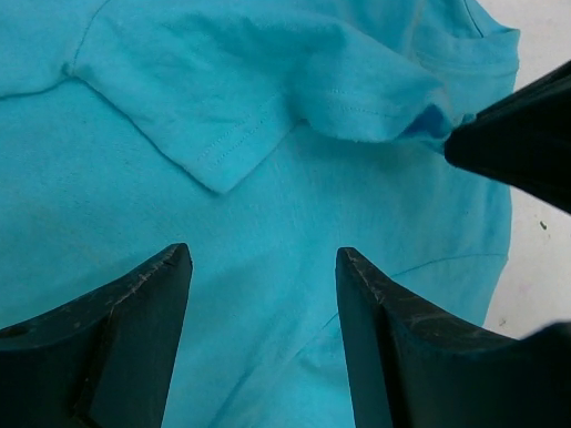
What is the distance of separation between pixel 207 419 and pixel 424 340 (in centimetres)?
15.4

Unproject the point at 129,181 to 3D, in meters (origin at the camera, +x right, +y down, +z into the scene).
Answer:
(-0.064, -0.013, 0.177)

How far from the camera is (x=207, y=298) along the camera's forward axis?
0.19 m

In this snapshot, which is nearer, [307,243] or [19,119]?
[19,119]

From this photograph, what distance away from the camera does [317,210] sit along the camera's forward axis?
217mm

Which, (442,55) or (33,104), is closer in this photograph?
(33,104)

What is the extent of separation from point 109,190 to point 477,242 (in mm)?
210

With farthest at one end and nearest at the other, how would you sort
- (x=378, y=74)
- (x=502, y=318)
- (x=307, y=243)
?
1. (x=502, y=318)
2. (x=307, y=243)
3. (x=378, y=74)

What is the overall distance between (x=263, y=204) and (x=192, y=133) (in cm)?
4.6

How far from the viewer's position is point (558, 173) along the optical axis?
153 millimetres

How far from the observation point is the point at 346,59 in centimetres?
18.0

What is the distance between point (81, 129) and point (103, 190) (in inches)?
1.00

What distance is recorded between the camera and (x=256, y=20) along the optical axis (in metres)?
0.18

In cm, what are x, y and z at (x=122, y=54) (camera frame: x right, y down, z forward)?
(-6.5, -6.4, 17.1)

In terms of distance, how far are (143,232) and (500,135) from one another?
0.14 meters

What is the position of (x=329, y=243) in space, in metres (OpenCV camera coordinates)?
(0.022, 0.015, 0.220)

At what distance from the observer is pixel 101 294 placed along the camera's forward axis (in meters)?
0.10

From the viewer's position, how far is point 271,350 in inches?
8.11

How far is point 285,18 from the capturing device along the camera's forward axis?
0.18 metres

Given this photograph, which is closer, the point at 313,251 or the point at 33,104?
the point at 33,104

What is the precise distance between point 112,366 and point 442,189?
0.703ft

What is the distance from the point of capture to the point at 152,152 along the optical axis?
0.595 feet

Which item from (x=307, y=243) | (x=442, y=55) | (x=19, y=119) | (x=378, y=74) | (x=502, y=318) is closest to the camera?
(x=19, y=119)
